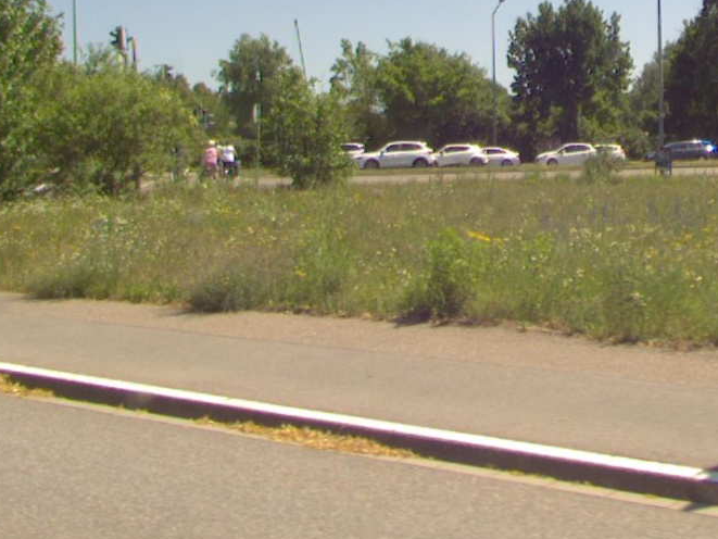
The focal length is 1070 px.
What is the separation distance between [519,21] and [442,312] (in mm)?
61780

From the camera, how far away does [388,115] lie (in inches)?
2904

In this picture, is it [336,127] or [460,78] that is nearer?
[336,127]

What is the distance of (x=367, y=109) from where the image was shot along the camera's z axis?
7073cm

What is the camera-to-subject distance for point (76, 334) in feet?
29.6

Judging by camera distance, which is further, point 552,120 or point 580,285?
point 552,120

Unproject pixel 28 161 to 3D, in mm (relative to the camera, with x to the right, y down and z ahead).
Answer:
(-6995, -2306, 24316)

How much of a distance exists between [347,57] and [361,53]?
1.22 meters

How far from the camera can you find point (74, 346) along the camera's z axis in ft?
27.8

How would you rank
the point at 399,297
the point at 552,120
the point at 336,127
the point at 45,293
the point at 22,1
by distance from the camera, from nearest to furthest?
the point at 399,297 < the point at 45,293 < the point at 22,1 < the point at 336,127 < the point at 552,120

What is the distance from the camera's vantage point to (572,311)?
26.3ft

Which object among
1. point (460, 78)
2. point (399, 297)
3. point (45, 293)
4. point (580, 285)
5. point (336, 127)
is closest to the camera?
point (580, 285)

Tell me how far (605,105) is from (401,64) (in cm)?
1704

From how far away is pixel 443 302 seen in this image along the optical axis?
28.4 ft

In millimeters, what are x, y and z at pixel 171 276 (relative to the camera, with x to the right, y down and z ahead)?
(-1750, 41, 10691)

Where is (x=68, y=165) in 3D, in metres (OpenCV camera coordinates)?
(-6.63, -2.39, 26.14)

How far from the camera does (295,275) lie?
10344 mm

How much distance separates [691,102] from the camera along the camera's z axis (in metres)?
71.5

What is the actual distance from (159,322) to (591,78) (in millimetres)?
59328

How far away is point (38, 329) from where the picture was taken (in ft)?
30.4

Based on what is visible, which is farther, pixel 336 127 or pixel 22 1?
pixel 336 127

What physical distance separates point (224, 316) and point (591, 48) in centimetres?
5852

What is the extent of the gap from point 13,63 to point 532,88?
47.6 meters
